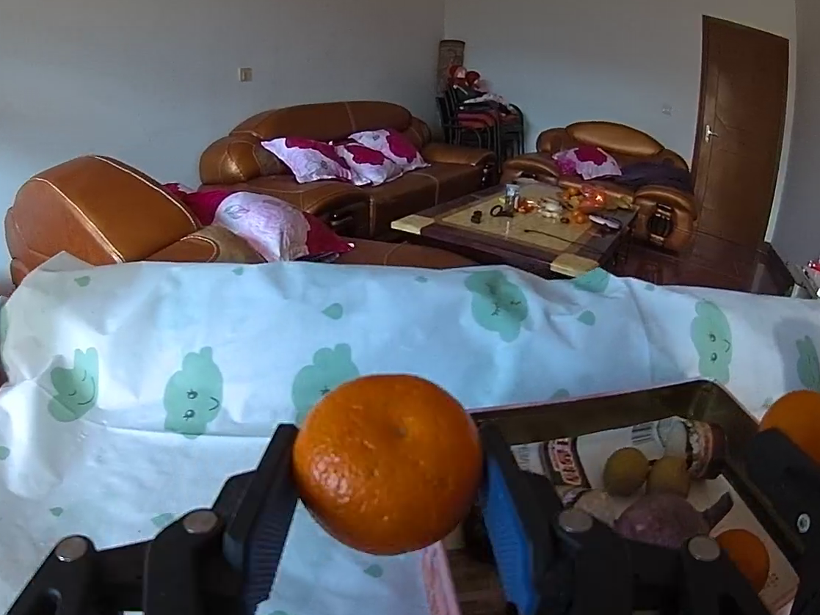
How wide must the gripper open to fit around the orange at pixel (385,454)? [centimeters] Leave out the unit. -> 4.3
